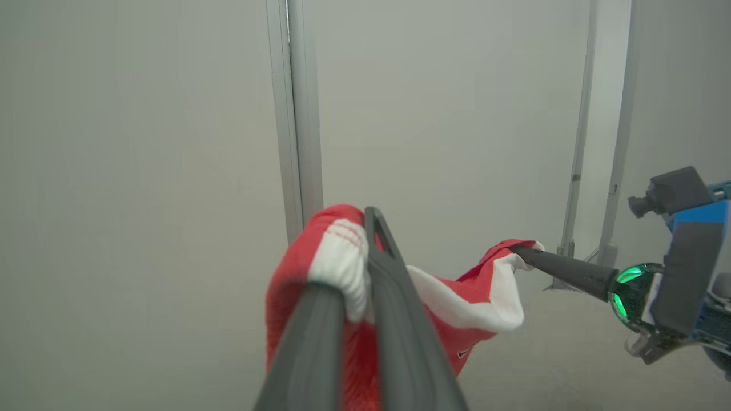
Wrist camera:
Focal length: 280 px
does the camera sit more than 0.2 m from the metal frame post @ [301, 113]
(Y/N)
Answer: Y.
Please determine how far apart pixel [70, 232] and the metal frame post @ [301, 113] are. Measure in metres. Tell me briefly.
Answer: Roughly 0.299 m.
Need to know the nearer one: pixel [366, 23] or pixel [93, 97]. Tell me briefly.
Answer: Pixel [93, 97], I think.
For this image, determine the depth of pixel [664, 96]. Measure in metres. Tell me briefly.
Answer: Estimated at 0.874 m.
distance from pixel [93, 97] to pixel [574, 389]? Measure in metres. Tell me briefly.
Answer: Approximately 0.652 m.
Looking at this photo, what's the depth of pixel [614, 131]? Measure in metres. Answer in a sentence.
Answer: It's about 0.898 m away.
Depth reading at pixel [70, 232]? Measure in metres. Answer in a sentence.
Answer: Its depth is about 0.285 m.
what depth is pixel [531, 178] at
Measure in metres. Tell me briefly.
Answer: 0.779 m from the camera.
